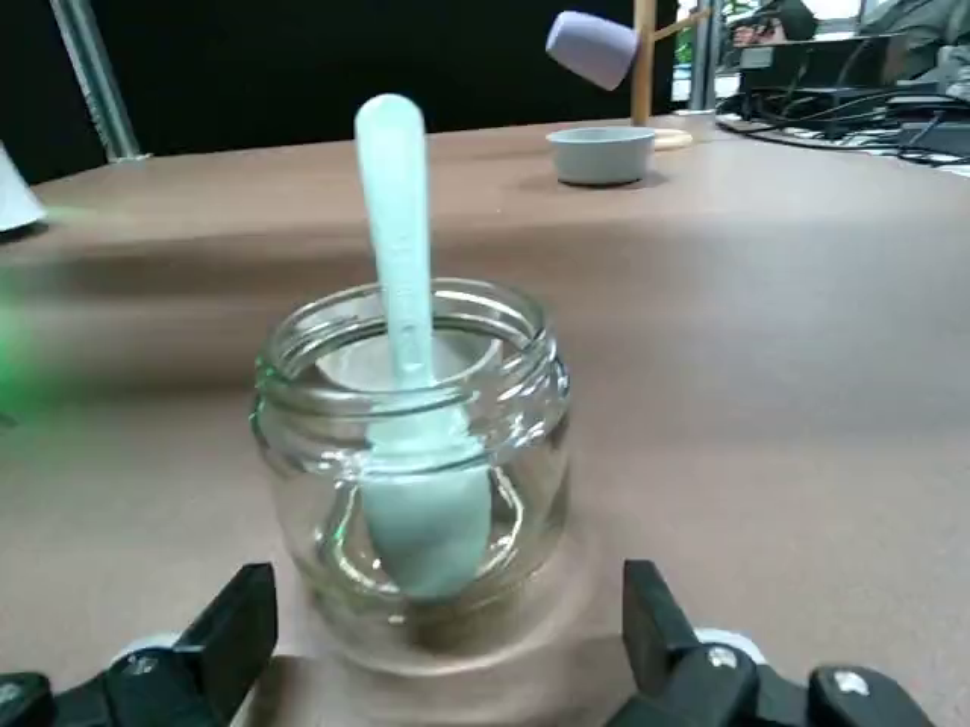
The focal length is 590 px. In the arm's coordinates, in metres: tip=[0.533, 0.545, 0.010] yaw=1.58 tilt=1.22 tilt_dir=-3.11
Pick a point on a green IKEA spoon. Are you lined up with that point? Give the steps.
Green IKEA spoon: at (408, 379)
Going straight down, the gripper lands at: (454, 571)
Error right in the picture ~ -0.011 m
Error up in the picture ~ 0.030 m
Picture right, in the arm's axes = (cos(yaw), sin(yaw)) = (cos(1.58), sin(1.58)) = (-0.009, 1.000)
Picture up, in the arm's axes = (-sin(yaw), cos(yaw)) = (-1.000, -0.009)
Move = error right * picture right + error up * picture up = -0.011 * (-0.009, 1.000) + 0.030 * (-1.000, -0.009) = (-0.030, -0.011) m
Target = tip + move = (0.533, 0.545) + (-0.030, -0.011) = (0.503, 0.534) m
Length of the move = sqrt((-0.030)**2 + (-0.011)**2) = 0.032 m
Lined up (within 0.02 m)? 0.032 >= 0.02, so no
